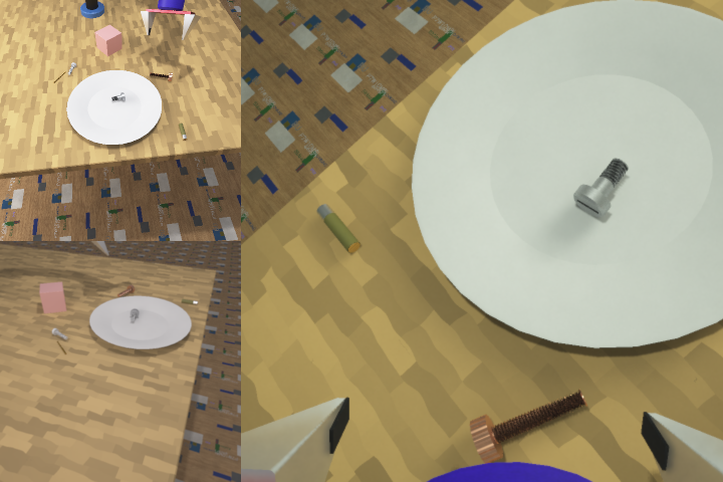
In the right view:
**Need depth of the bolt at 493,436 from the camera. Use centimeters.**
That's 26.2 cm.

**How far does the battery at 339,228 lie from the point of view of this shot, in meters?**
Estimated at 0.339 m.

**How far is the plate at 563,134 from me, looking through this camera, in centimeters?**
Somewhere near 33.3 cm.

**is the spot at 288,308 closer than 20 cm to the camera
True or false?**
false

